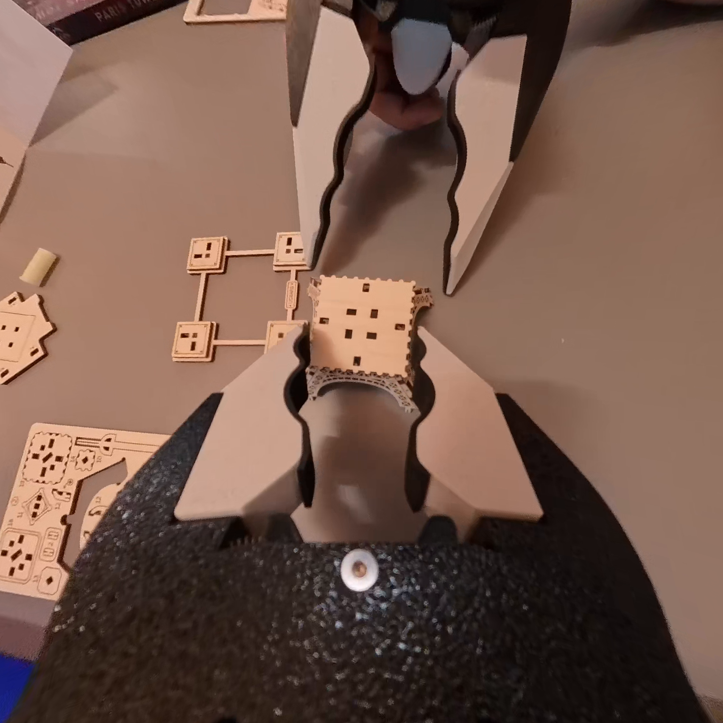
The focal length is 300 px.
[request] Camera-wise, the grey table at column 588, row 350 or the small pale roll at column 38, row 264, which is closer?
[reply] grey table
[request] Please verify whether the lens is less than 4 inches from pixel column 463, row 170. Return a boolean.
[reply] False
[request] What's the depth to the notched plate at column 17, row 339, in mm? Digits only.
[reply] 203
